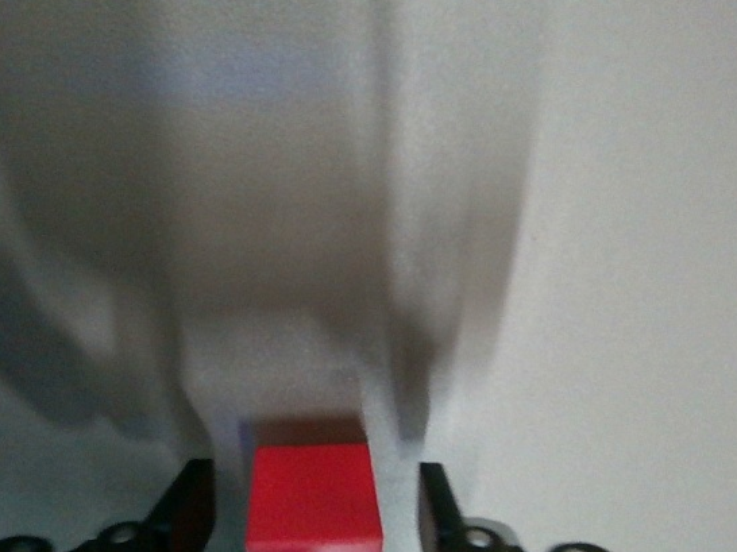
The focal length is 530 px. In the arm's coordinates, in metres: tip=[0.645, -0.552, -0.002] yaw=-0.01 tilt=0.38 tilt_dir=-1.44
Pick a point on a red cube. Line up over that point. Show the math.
Red cube: at (313, 528)
Spot straight below the gripper: (315, 508)
Offset right in the image ≈ 0.000 m
Offset up in the image ≈ 0.024 m, after correcting for the viewing angle (in raw pixels, the point is below the landing spot)
Image right, in the arm's axes = (cos(yaw), sin(yaw)) = (cos(-0.01), sin(-0.01)) = (1.000, -0.010)
Image up, in the arm's axes = (-sin(yaw), cos(yaw)) = (0.010, 1.000)
Move = offset right * image right + offset up * image up = 0.000 * (1.000, -0.010) + 0.024 * (0.010, 1.000) = (0.000, 0.024) m
Target = tip + move = (0.645, -0.552) + (0.000, 0.024) = (0.645, -0.528) m
Length of the move = sqrt(0.000^2 + 0.024^2) = 0.024 m
Already lined up (within 0.02 m)? 0.024 >= 0.02, so no
